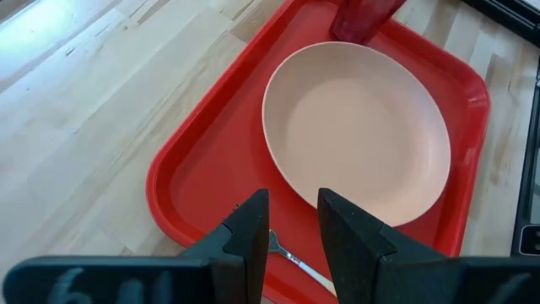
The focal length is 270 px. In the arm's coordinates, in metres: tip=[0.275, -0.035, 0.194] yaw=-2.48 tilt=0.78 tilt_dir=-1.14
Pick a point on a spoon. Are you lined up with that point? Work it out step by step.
Spoon: pixel (325, 284)
Going straight down, the gripper lands at: (239, 246)
Gap right in the image ≈ 0.095 m
Gap up in the image ≈ -0.038 m
Image right, in the arm's axes = (cos(yaw), sin(yaw)) = (cos(-2.48), sin(-2.48)) = (-0.789, -0.614)
Image up, in the arm's axes = (-sin(yaw), cos(yaw)) = (0.614, -0.789)
Move = gap right × image right + gap up × image up = 0.095 × (-0.789, -0.614) + (-0.038) × (0.614, -0.789) = (-0.098, -0.028) m
Target = tip + move = (0.275, -0.035) + (-0.098, -0.028) = (0.177, -0.063) m
Distance to move = √((-0.098)² + (-0.028)²) = 0.102 m
Lined up (within 0.02 m)? 0.102 ≥ 0.02, so no
